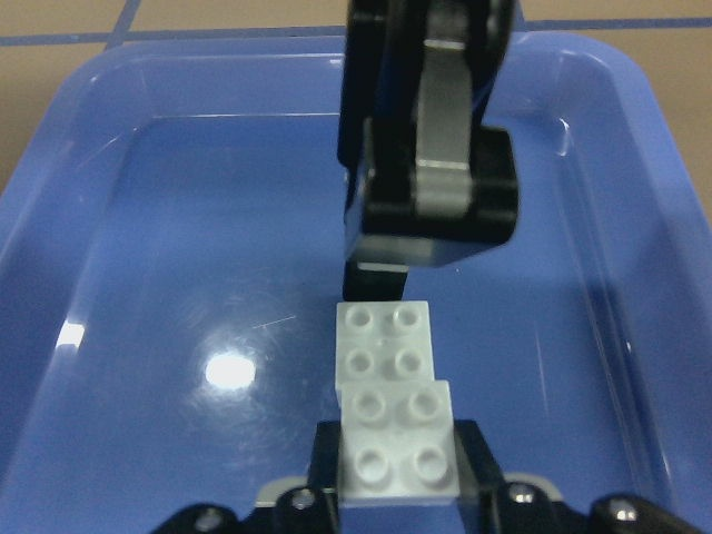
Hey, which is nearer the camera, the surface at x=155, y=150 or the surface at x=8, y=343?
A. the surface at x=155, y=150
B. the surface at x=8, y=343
B.
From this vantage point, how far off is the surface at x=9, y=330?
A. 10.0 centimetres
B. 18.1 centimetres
B.
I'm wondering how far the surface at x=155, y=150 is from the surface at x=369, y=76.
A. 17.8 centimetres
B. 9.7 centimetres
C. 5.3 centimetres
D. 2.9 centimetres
A.
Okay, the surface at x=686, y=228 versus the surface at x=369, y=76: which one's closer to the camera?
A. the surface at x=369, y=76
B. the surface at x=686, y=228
A.
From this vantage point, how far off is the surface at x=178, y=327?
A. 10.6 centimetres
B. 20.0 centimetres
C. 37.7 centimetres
B.
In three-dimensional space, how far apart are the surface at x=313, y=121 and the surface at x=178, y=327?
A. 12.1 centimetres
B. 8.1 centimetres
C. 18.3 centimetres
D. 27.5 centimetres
A.
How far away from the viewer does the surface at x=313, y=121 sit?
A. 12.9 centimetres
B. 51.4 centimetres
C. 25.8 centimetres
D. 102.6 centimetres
C.
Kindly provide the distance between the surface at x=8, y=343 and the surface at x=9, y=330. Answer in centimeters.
0.4 centimetres
